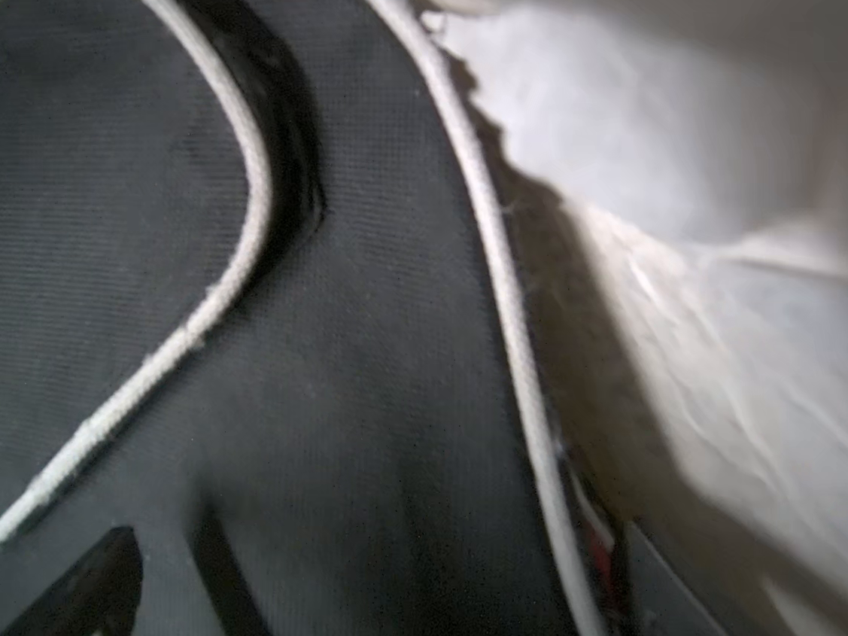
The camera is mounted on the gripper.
Compared with the jaws, is the black cover at (182, 315) on the left or the right? Use a full sentence.
In the photo, the black cover at (182, 315) is found to the left of the gripper.
2 in forward along the gripper axis — would that still leave it short of the black cover at (182, 315)? Answer yes or no.
No
